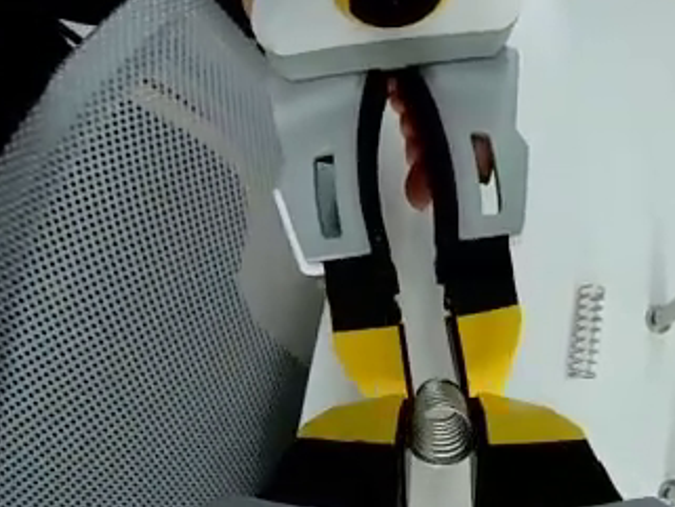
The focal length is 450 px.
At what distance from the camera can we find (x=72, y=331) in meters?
0.168

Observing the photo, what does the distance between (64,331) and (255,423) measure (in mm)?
130

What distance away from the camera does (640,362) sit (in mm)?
201

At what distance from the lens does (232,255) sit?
242 millimetres

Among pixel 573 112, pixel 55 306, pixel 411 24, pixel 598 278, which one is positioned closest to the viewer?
pixel 411 24

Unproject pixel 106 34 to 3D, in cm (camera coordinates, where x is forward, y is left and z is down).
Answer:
(15.7, 10.5, -8.8)

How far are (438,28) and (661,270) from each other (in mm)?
214

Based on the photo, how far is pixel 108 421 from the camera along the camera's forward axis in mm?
178

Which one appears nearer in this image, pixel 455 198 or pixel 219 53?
pixel 455 198

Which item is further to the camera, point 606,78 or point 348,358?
point 606,78

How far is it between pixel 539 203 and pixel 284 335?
0.178m

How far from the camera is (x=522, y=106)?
283 millimetres

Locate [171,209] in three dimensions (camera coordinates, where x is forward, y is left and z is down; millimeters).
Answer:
(208, 82, -20)

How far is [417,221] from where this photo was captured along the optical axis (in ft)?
0.885

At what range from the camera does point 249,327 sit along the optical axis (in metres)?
0.253

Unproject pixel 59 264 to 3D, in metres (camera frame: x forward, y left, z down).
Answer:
(0.164, 0.120, 0.008)

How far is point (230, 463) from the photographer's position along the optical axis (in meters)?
0.236

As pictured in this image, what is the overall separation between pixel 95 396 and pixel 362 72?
0.177 meters

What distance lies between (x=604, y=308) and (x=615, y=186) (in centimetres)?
8.4

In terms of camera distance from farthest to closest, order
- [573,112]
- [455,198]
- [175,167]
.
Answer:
1. [573,112]
2. [175,167]
3. [455,198]

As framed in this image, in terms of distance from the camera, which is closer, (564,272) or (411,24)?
(411,24)

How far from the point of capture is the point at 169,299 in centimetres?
21.0

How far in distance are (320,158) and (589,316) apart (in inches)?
7.04
